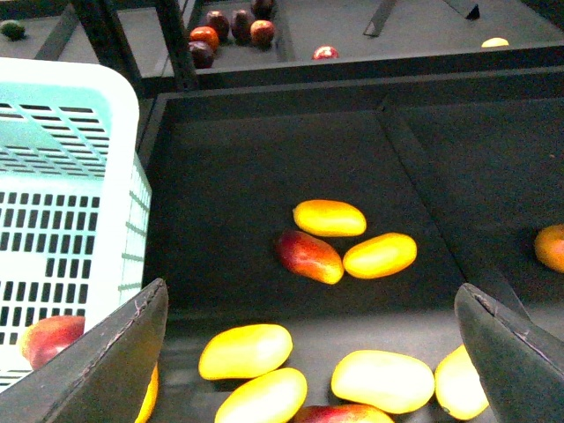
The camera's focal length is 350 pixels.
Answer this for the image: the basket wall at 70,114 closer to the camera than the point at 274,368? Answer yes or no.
Yes.
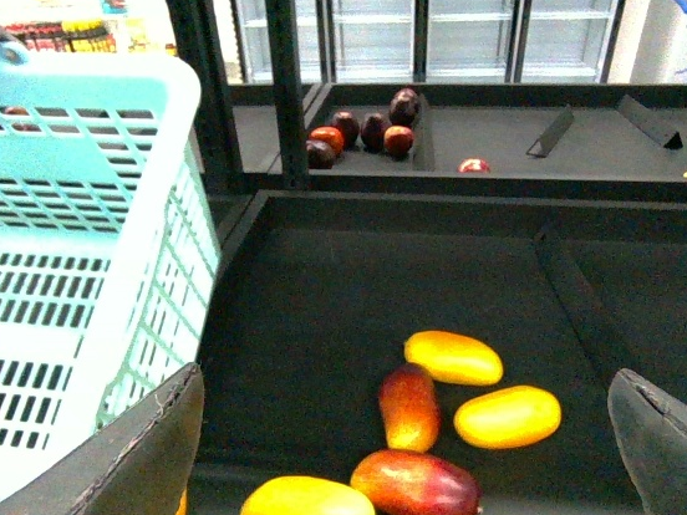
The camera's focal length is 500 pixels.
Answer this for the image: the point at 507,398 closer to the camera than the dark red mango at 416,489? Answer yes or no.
No.
